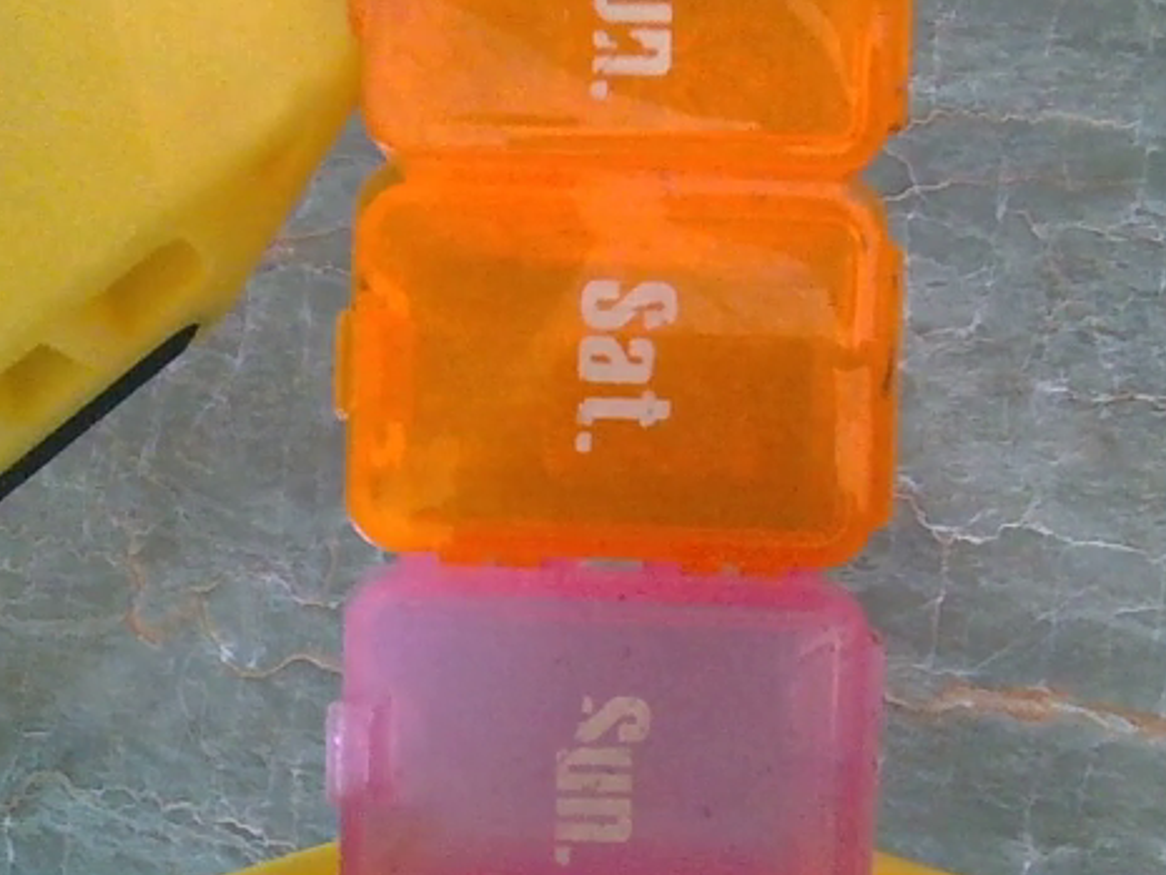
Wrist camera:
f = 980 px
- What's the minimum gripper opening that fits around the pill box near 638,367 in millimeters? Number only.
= 27
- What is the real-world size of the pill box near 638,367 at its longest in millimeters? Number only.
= 42
